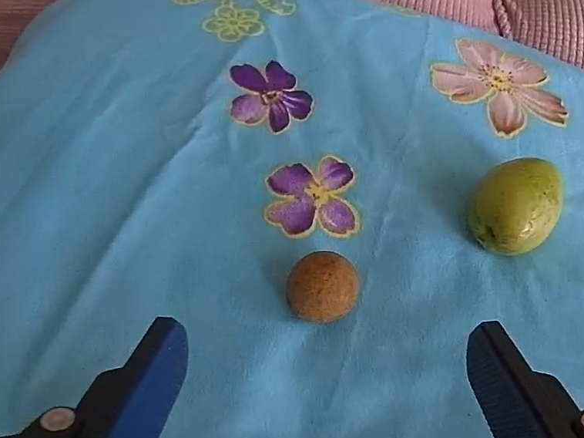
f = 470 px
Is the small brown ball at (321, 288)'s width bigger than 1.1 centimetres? yes
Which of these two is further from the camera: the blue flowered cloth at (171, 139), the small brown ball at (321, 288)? blue flowered cloth
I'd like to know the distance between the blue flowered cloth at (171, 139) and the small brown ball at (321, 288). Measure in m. 0.102
